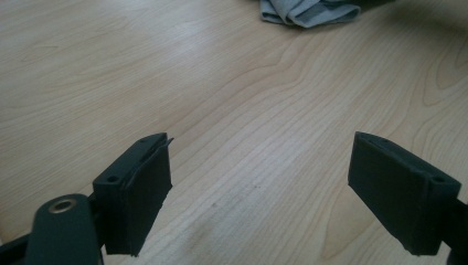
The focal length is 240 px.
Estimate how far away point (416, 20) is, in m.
0.264
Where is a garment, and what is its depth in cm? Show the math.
Position in the image: (309, 12)
Endpoints: (261, 14), (358, 14)
Size in pixels = 358 - 261 = 97 px
Actual size ≈ 10.1 cm
Distance from the camera = focal length · actual size / size in pixels = 240 · 10.1 / 97 = 25.0 cm
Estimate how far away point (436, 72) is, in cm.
21.8
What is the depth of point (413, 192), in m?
0.067
